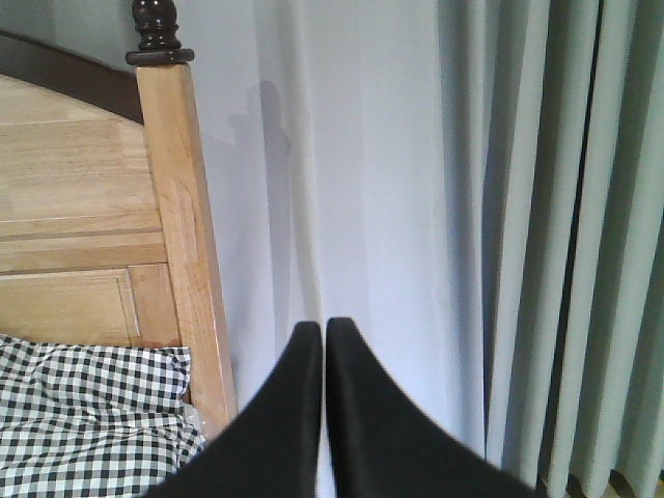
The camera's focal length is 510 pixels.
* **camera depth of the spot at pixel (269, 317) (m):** 0.944
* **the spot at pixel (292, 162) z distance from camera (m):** 0.854
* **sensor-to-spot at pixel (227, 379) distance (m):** 0.879
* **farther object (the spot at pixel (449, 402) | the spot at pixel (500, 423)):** spot at pixel (500, 423)
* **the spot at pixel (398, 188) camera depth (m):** 0.872
